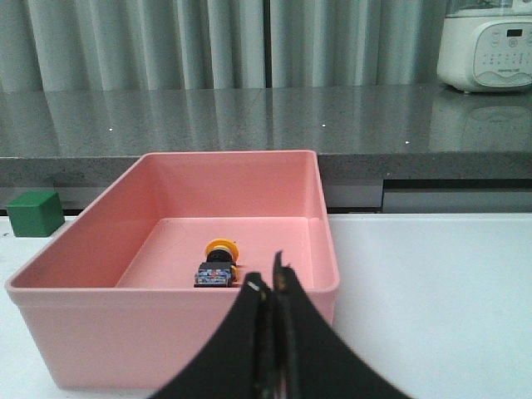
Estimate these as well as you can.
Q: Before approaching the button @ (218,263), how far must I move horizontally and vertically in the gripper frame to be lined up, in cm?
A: Go 5.2 centimeters left and 15.1 centimeters down.
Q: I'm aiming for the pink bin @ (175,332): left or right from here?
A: Confirmed: left.
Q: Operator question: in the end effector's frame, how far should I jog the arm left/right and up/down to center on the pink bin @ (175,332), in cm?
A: Move 6.7 centimeters left and 13.0 centimeters down.
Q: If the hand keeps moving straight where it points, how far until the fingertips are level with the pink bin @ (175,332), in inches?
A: Still 5.6 inches.
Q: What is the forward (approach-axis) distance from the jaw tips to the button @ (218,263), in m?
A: Approximately 0.274 meters.
